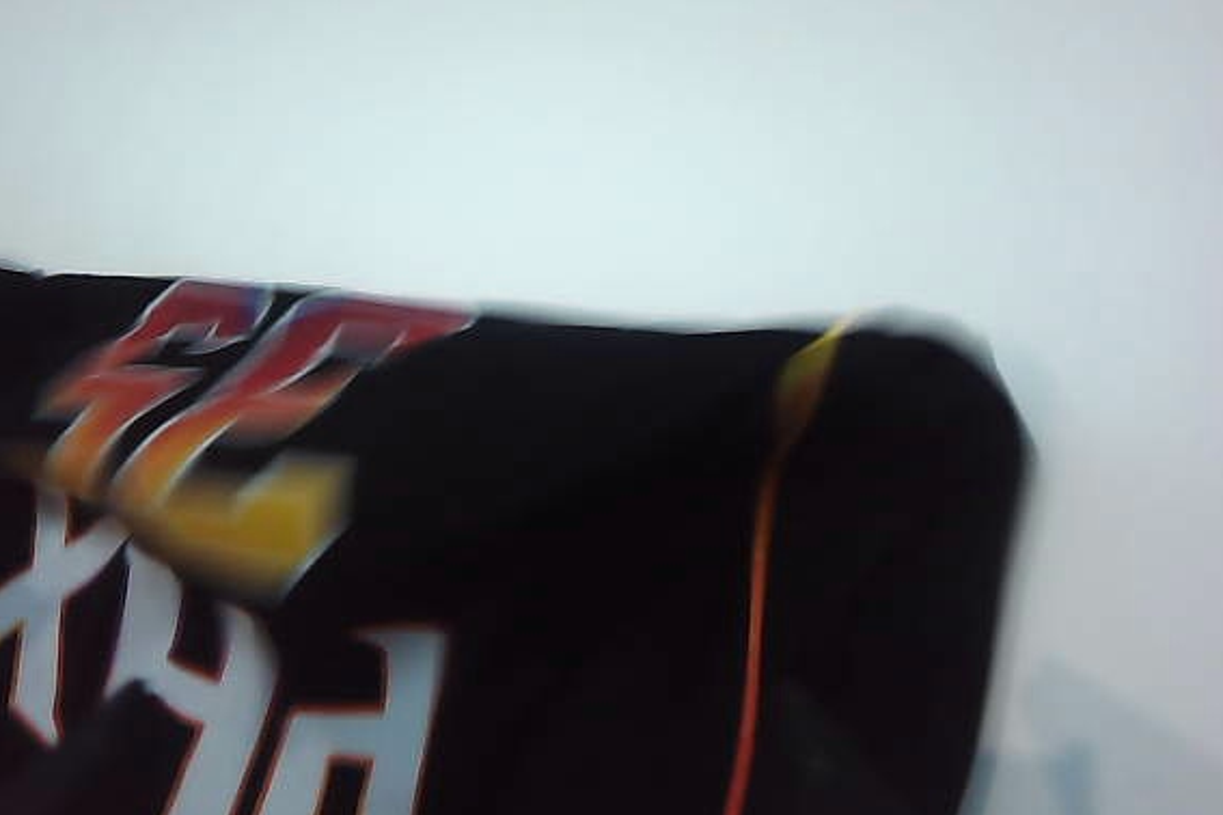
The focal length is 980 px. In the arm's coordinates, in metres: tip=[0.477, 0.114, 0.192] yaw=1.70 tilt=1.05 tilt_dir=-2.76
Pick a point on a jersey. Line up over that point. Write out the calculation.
Jersey: pixel (570, 559)
Spot straight below the gripper: (796, 774)
Offset right in the picture ≈ -0.052 m
Offset up in the picture ≈ 0.050 m
Picture right, in the arm's axes = (cos(yaw), sin(yaw)) = (cos(1.70), sin(1.70)) = (-0.129, 0.992)
Picture up, in the arm's axes = (-sin(yaw), cos(yaw)) = (-0.992, -0.129)
Move = offset right × picture right + offset up × picture up = -0.052 × (-0.129, 0.992) + 0.050 × (-0.992, -0.129) = (-0.043, -0.058) m
Goal = tip + move = (0.477, 0.114) + (-0.043, -0.058) = (0.434, 0.056) m
Length of the move = √((-0.043)² + (-0.058)²) = 0.072 m
Already lined up (within 0.02 m)? 0.072 ≥ 0.02, so no
